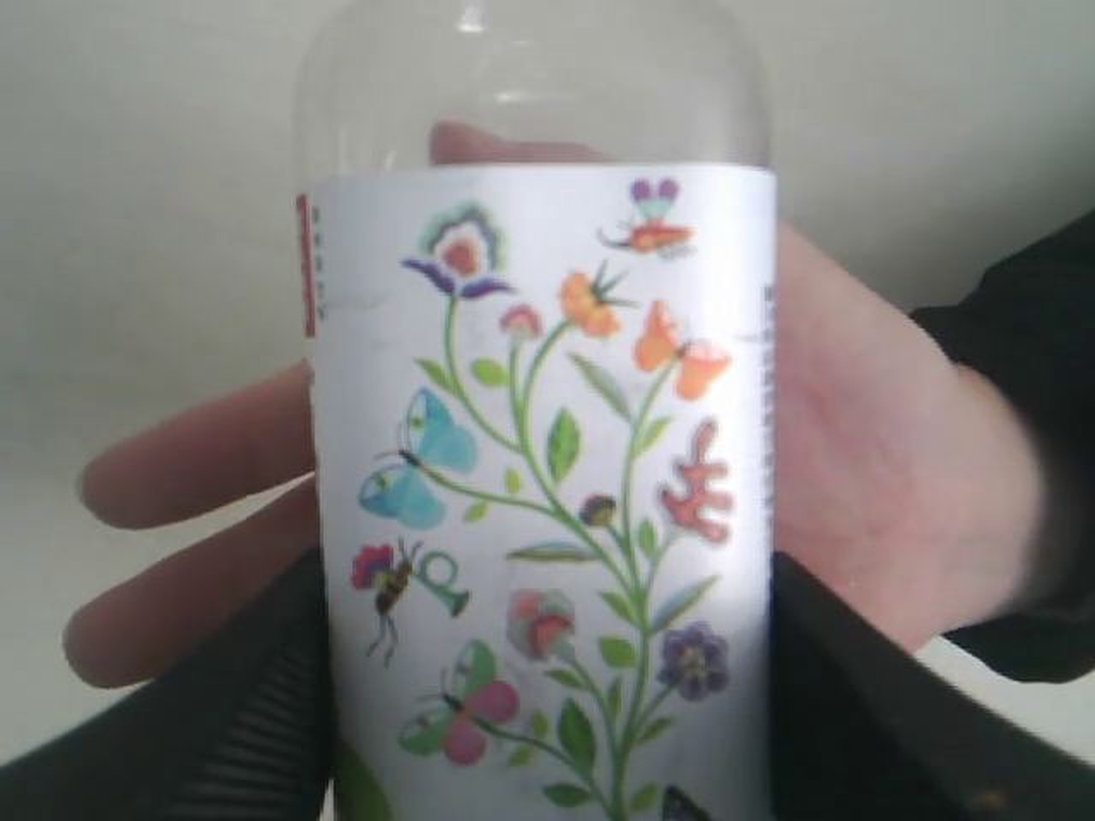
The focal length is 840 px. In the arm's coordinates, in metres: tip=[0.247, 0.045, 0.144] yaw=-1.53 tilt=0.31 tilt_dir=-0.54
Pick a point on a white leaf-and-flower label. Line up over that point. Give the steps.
White leaf-and-flower label: pixel (550, 495)
Spot straight below the gripper: (556, 613)
Error right in the picture ≈ -0.007 m
Error up in the picture ≈ 0.023 m
Picture right, in the arm's axes = (cos(yaw), sin(yaw)) = (cos(-1.53), sin(-1.53)) = (0.041, -0.999)
Picture up, in the arm's axes = (-sin(yaw), cos(yaw)) = (0.999, 0.041)
Move = error right × picture right + error up × picture up = -0.007 × (0.041, -0.999) + 0.023 × (0.999, 0.041) = (0.023, 0.008) m
New position = tip + move = (0.247, 0.045) + (0.023, 0.008) = (0.270, 0.053) m
Length of the move = √(0.023² + 0.008²) = 0.024 m
Lined up before moving (within 0.02 m)? 0.024 ≥ 0.02, so no
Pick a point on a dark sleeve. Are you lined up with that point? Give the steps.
Dark sleeve: pixel (1029, 426)
Spot straight below the gripper: (556, 613)
Error right in the picture ≈ 0.108 m
Error up in the picture ≈ 0.020 m
Picture right, in the arm's axes = (cos(yaw), sin(yaw)) = (cos(-1.53), sin(-1.53)) = (0.041, -0.999)
Picture up, in the arm's axes = (-sin(yaw), cos(yaw)) = (0.999, 0.041)
Move = error right × picture right + error up × picture up = 0.108 × (0.041, -0.999) + 0.020 × (0.999, 0.041) = (0.024, -0.107) m
New position = tip + move = (0.247, 0.045) + (0.024, -0.107) = (0.271, -0.062) m
Length of the move = √(0.024² + (-0.107)²) = 0.110 m
Lined up (within 0.02 m)? 0.110 ≥ 0.02, so no
